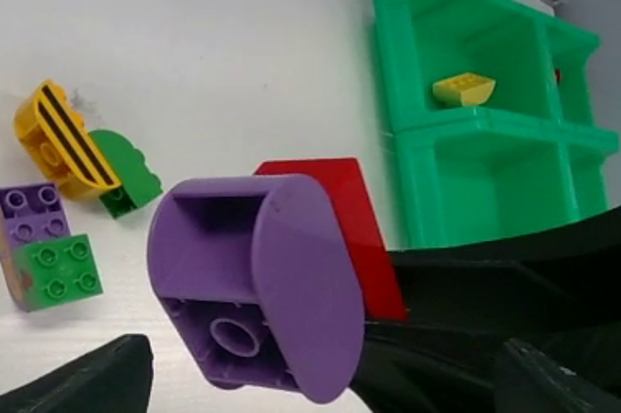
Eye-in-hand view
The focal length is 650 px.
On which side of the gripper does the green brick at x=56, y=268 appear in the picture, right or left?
Left.

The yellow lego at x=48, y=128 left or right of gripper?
Left.

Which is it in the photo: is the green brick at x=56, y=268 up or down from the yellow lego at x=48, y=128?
Down.

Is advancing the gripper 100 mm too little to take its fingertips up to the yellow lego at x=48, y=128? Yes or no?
Yes.

